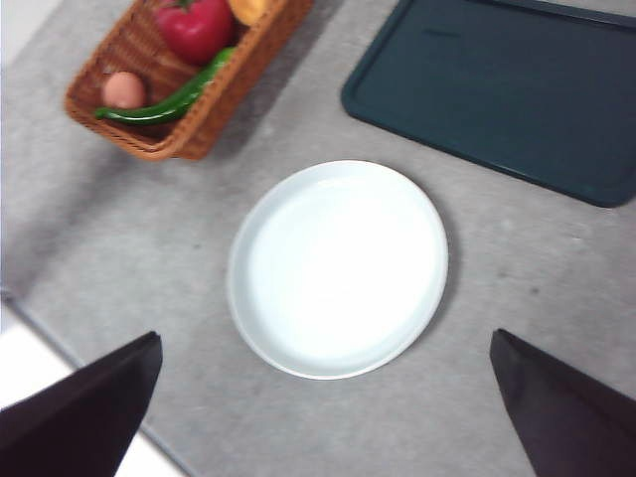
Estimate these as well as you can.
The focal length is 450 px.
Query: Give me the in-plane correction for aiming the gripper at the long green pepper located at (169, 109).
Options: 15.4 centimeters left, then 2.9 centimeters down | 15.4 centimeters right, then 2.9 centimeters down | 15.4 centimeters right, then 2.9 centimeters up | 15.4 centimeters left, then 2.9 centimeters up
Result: 15.4 centimeters left, then 2.9 centimeters up
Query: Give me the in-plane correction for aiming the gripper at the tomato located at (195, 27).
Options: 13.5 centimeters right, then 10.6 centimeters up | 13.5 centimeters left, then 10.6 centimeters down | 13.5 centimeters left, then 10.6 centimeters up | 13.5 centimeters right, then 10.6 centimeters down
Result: 13.5 centimeters left, then 10.6 centimeters up
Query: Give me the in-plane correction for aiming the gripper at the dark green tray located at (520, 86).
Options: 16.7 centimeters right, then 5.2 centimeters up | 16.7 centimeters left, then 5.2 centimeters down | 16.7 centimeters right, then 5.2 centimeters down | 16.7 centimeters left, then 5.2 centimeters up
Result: 16.7 centimeters right, then 5.2 centimeters up
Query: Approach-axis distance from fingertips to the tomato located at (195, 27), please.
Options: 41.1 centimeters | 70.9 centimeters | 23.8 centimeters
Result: 41.1 centimeters
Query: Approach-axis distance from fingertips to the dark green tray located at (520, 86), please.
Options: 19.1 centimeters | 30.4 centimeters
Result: 30.4 centimeters
